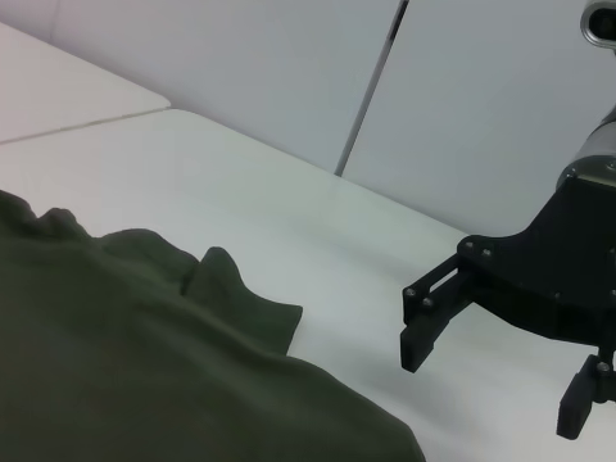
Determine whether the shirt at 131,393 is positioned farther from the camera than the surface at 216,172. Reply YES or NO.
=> NO
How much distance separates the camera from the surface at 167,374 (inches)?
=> ~15.6 inches
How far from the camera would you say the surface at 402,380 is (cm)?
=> ~49.1 centimeters
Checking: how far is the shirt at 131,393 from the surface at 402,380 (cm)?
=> ~18.3 centimeters
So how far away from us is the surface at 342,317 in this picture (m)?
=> ~0.542 meters
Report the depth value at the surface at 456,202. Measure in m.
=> ~0.831 meters
